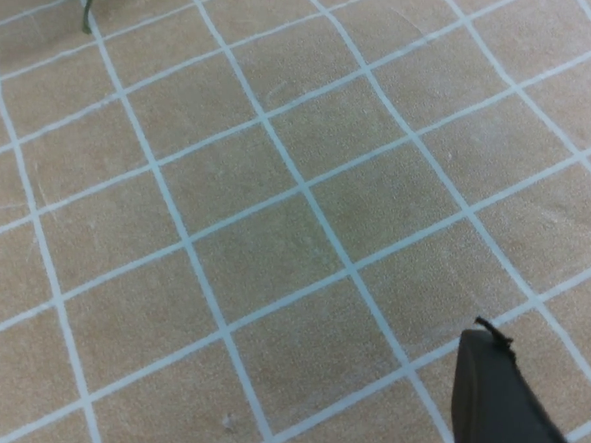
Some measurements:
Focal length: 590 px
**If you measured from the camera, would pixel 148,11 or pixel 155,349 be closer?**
pixel 155,349

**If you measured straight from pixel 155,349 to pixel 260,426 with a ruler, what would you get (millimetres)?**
46 millimetres

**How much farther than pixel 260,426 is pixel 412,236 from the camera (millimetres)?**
29 millimetres

